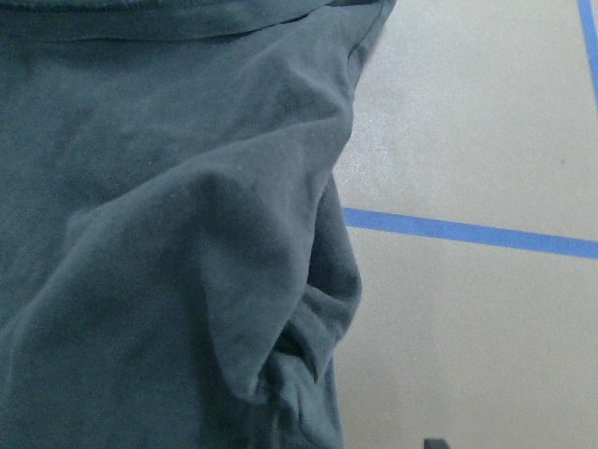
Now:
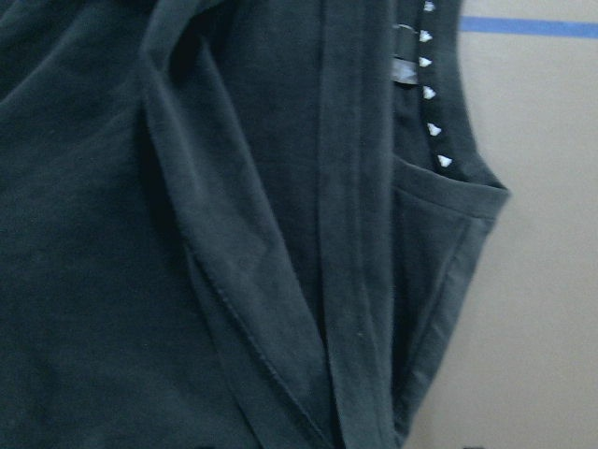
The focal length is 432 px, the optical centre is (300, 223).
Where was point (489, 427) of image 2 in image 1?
out of view
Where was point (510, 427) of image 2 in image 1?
out of view
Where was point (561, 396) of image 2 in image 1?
out of view
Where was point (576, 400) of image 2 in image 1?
out of view
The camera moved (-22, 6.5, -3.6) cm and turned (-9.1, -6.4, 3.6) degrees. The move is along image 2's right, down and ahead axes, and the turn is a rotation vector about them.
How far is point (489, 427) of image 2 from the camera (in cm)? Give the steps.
Match in image 1: out of view, so can't triangulate
Depth by eye ≈ 20.4 cm
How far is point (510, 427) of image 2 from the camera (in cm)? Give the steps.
Match in image 1: out of view, so can't triangulate
Depth by eye ≈ 20.4 cm
